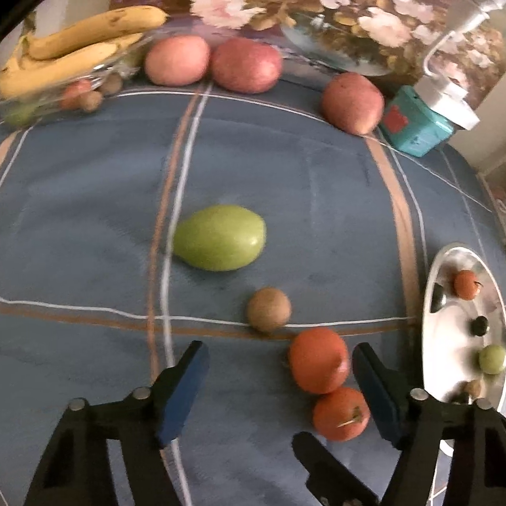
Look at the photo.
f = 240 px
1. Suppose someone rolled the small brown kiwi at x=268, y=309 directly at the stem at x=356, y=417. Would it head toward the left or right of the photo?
Right
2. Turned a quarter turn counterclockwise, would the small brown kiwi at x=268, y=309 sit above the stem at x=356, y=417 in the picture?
No
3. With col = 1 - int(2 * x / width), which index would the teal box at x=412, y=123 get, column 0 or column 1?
Column 0
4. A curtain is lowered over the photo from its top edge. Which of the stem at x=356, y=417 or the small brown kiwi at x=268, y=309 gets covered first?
The small brown kiwi
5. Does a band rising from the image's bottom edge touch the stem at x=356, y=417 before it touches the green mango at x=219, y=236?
Yes
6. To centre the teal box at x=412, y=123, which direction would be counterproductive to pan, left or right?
Left
